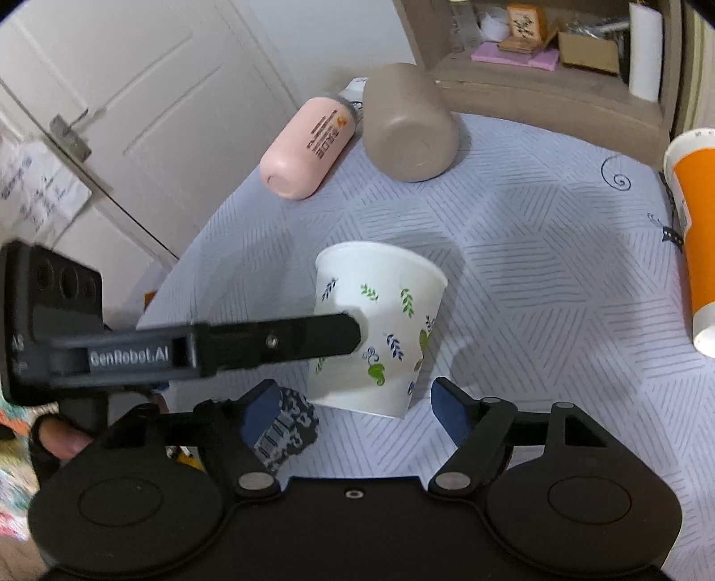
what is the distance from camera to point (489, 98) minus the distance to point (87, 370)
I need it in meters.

0.38

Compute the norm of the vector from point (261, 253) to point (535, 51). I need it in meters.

0.65

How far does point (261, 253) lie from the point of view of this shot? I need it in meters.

0.29

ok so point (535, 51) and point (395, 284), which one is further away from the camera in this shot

point (535, 51)

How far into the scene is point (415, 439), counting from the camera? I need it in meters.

0.17

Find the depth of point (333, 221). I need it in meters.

0.27

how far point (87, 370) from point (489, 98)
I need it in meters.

0.65

